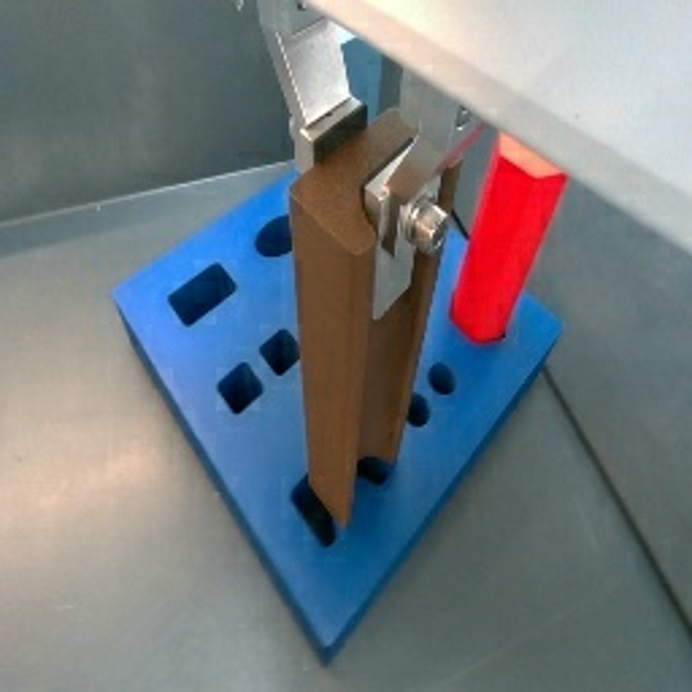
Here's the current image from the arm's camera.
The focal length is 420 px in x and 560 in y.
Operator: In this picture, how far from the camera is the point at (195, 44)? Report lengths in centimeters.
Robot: 38.4 centimeters
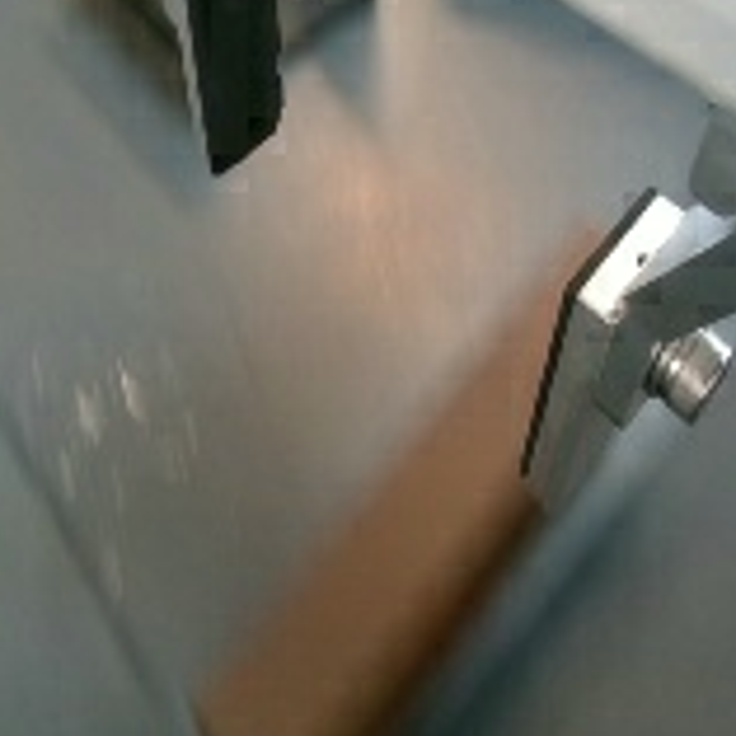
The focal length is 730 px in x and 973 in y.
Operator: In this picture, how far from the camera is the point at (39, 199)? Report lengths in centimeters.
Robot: 29.4 centimeters
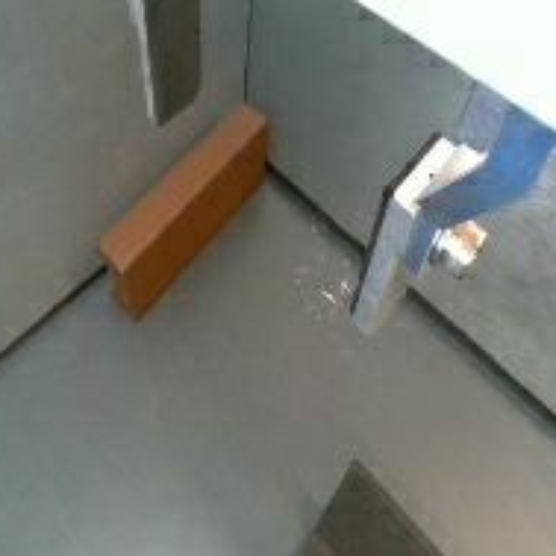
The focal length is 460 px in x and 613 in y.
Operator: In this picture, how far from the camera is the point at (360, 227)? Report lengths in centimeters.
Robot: 36.0 centimeters
